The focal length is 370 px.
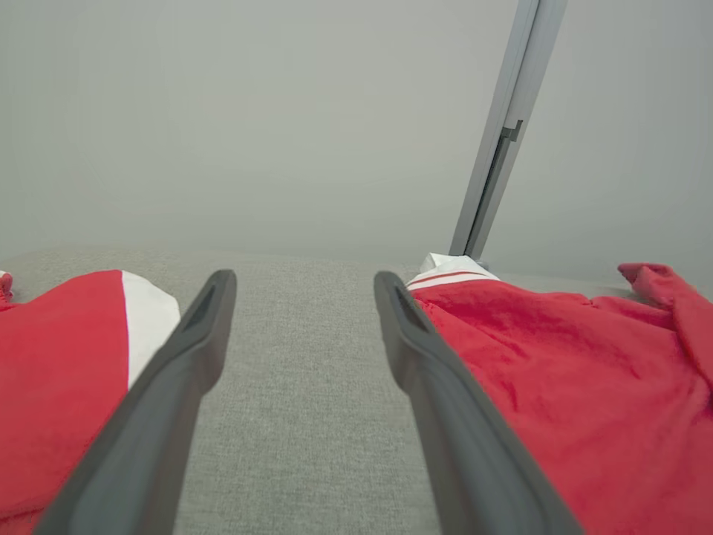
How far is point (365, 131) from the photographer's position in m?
0.611

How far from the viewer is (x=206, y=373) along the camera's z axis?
0.077 meters

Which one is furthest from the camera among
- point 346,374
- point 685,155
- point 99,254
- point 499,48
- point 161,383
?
point 685,155

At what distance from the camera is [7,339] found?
0.197 meters

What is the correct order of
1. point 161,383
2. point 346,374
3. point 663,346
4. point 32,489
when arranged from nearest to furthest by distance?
1. point 161,383
2. point 32,489
3. point 346,374
4. point 663,346

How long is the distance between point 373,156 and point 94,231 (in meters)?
0.569

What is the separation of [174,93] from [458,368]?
2.149 feet

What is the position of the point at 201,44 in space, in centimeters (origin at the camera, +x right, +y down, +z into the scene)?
(-24.1, -34.8, 52.9)

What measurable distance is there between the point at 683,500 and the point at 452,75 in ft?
1.869

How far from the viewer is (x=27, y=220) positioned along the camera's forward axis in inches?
25.48

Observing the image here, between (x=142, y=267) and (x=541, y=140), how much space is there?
0.643 meters

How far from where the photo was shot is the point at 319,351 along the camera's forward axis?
26.9 cm

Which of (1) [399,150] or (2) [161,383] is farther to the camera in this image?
(1) [399,150]

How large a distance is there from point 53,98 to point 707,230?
1.219 metres

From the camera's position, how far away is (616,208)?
70.8 cm

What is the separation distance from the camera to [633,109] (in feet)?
2.039

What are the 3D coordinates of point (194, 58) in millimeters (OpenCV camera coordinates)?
(-256, -332, 536)

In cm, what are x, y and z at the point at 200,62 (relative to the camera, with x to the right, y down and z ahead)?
(-24.7, -32.6, 54.0)

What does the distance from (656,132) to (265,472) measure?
0.790 meters

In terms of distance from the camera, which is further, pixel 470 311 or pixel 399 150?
pixel 399 150

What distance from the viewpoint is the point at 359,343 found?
0.283 metres

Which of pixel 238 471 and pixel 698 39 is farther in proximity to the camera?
pixel 698 39

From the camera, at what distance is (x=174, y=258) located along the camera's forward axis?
0.381 m
